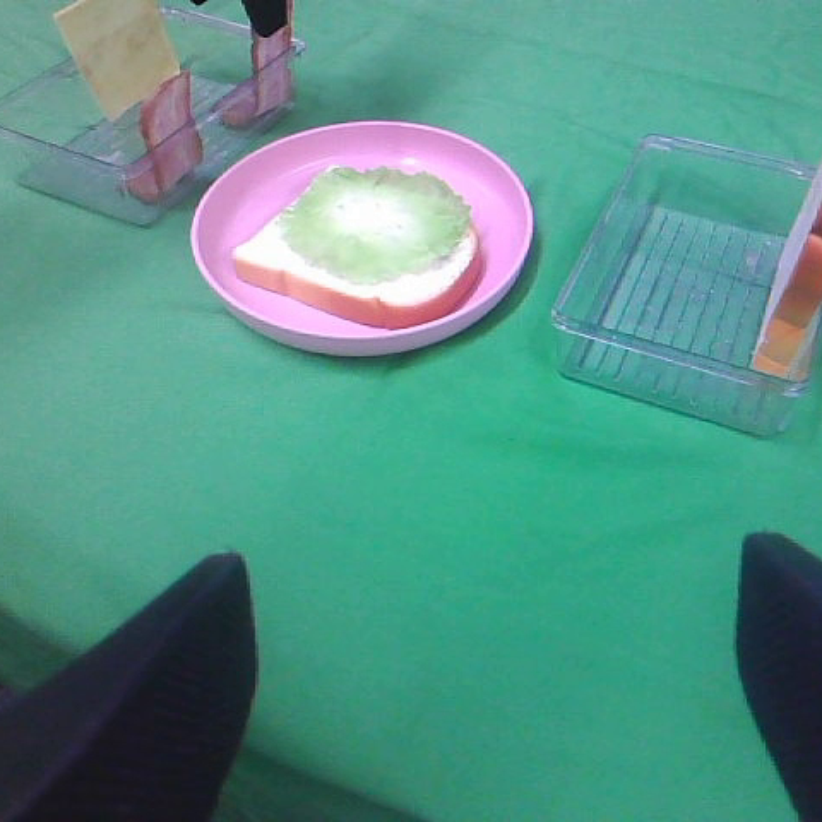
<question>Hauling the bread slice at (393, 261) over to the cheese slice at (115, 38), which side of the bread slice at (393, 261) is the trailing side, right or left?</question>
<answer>Right</answer>
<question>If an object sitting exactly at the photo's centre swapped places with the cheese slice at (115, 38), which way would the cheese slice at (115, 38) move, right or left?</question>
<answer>Right</answer>
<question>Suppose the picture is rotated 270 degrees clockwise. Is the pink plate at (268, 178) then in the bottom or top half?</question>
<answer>Bottom</answer>
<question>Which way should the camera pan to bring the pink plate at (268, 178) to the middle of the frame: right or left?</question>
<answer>Left</answer>
